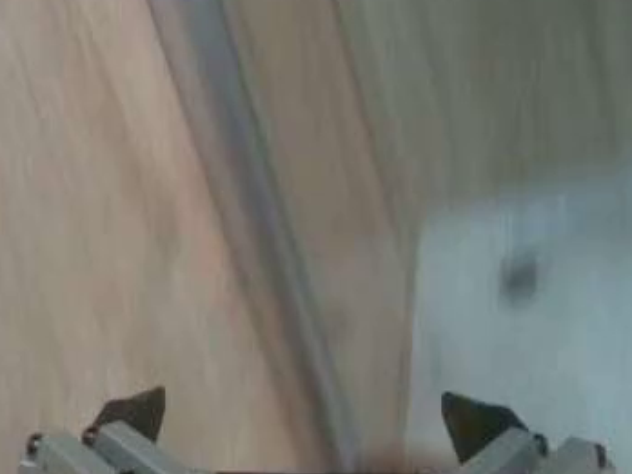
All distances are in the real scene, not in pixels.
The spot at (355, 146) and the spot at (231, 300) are twelve centimetres apart.
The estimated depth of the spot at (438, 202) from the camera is forty centimetres.
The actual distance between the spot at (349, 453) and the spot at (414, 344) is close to nine centimetres.
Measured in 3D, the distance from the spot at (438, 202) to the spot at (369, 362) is eleven centimetres.
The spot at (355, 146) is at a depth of forty centimetres.
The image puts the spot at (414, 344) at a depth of forty-four centimetres.
